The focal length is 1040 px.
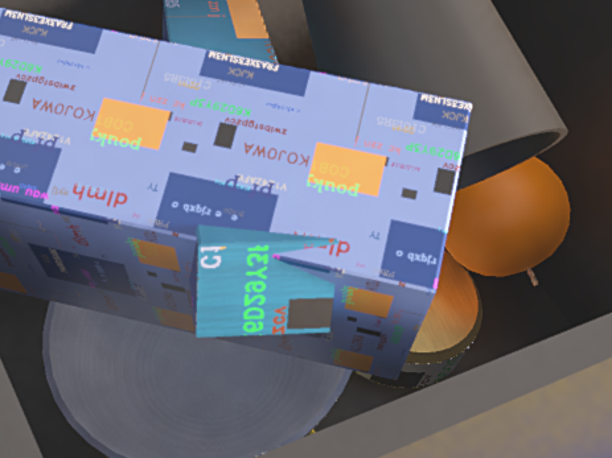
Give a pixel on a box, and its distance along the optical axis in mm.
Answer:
(168,153), 307 mm

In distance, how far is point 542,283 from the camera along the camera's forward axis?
0.63m

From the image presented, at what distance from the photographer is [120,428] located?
455mm

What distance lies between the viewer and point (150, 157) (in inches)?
12.07

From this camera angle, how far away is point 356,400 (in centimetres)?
55.0

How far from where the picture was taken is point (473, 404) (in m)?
0.30

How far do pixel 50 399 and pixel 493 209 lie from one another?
9.59 inches

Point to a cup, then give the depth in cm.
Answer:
(427, 41), 38.8 cm

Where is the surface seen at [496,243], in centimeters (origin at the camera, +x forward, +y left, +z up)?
(54.4, -9.8, -0.8)

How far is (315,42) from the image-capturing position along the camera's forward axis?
42.1 centimetres

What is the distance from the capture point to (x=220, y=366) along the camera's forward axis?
48.3 cm

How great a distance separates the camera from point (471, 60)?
1.272ft

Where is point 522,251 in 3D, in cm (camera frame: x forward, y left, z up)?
(54.6, -11.2, -1.2)
